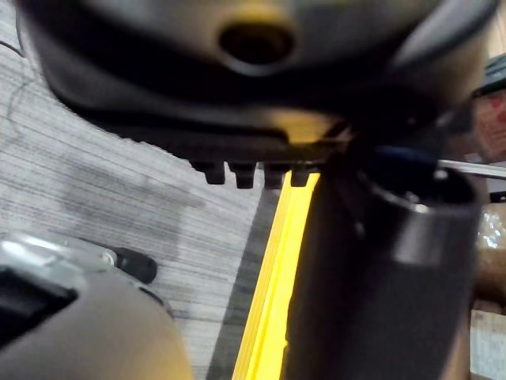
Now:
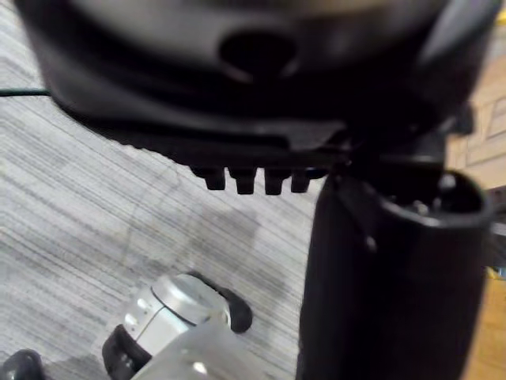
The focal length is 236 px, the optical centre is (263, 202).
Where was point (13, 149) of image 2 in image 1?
out of view
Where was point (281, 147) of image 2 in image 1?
on the gripper
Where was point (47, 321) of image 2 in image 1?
out of view
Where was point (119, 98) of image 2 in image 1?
on the gripper
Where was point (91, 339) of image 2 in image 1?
out of view
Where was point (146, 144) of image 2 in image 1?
on the gripper
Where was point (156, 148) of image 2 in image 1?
on the gripper
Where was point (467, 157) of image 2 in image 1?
hidden
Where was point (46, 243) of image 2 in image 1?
out of view
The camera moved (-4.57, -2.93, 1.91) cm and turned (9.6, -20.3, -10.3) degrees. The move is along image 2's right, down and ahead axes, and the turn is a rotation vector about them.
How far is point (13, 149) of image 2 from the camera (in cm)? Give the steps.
Match in image 1: out of view, so can't triangulate
Depth by eye ≈ 46.2 cm
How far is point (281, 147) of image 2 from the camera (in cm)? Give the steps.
Match in image 1: it moves with the camera, so can't triangulate
Depth by eye ≈ 6.3 cm
